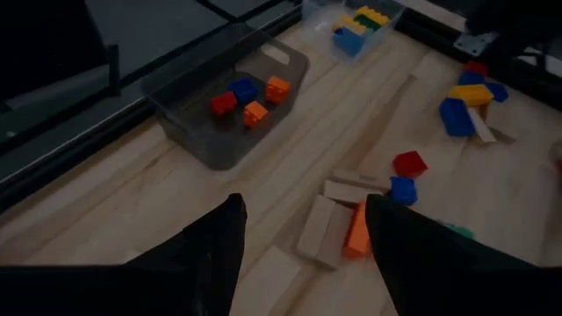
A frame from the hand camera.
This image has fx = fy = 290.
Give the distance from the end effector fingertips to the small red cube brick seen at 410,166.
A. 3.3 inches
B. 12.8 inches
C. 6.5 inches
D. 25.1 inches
B

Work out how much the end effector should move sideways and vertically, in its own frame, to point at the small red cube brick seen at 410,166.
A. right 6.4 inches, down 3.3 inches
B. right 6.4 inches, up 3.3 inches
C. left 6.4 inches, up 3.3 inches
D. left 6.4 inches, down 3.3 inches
A

